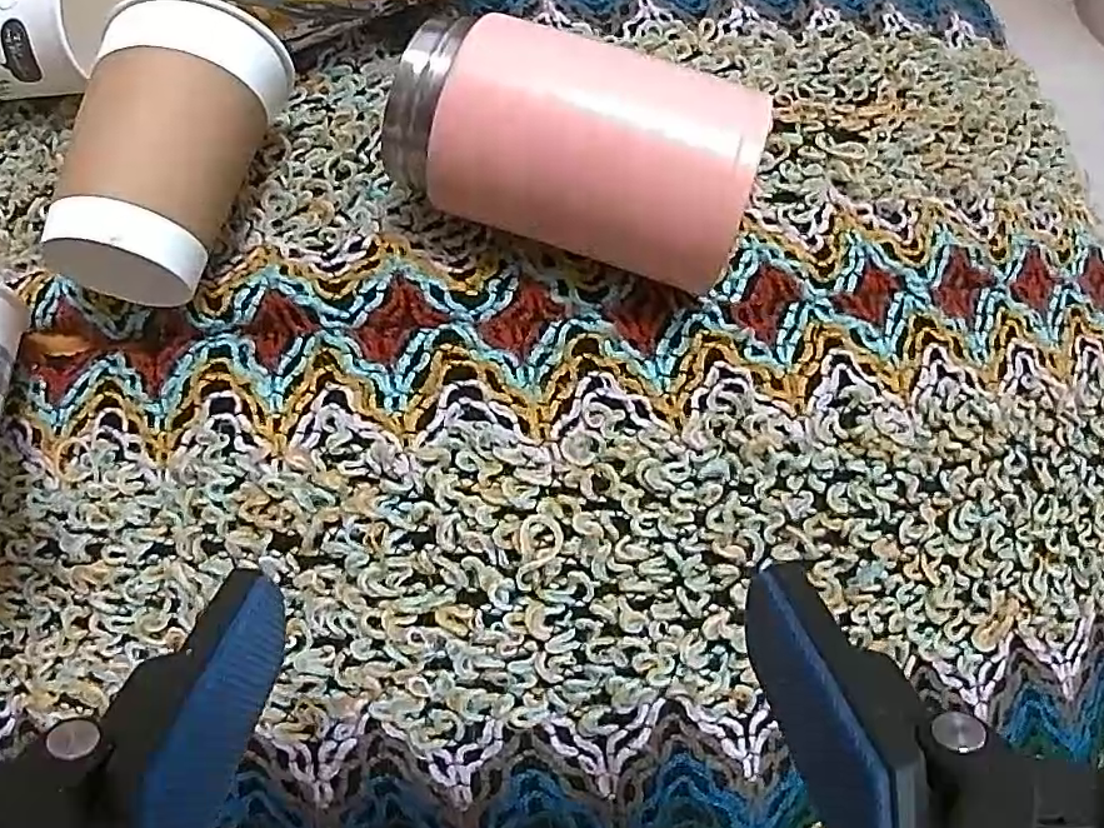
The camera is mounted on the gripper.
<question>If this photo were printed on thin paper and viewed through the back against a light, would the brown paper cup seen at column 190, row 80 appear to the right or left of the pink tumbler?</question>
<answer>Right</answer>
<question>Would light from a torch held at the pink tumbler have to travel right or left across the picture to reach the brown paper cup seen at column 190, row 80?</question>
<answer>Left</answer>
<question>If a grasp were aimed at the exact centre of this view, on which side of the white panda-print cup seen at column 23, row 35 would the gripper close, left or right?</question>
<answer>Right</answer>
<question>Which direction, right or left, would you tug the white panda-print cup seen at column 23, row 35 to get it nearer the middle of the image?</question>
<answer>Right</answer>
